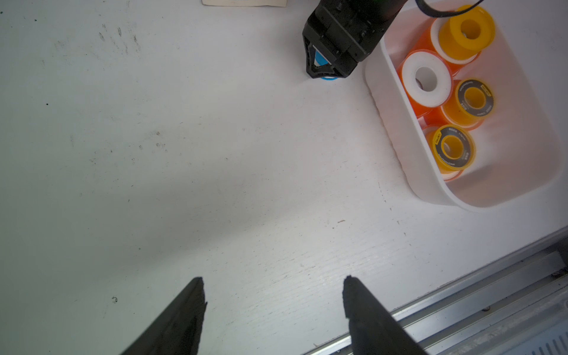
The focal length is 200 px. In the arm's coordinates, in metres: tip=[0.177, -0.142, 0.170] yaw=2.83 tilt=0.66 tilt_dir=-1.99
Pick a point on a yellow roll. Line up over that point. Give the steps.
Yellow roll: pixel (466, 35)
Spot straight below the gripper: (271, 243)
Offset right in the image: about 0.249 m
Offset up in the image: about 0.244 m
Image right, in the arm's axes = (cos(yaw), sin(yaw)) = (cos(2.83), sin(2.83)) = (-0.952, 0.307)
Image up, in the arm's axes = (-sin(yaw), cos(yaw)) = (-0.307, -0.952)
Move = offset right * image right + offset up * image up = 0.249 * (-0.952, 0.307) + 0.244 * (-0.307, -0.952) = (-0.312, -0.156) m
Goal = tip + move = (0.177, -0.142) + (-0.312, -0.156) = (-0.135, -0.298) m
Length of the move = sqrt((-0.312)^2 + (-0.156)^2) = 0.349 m
Lined up already (within 0.02 m)? 0.349 >= 0.02, so no
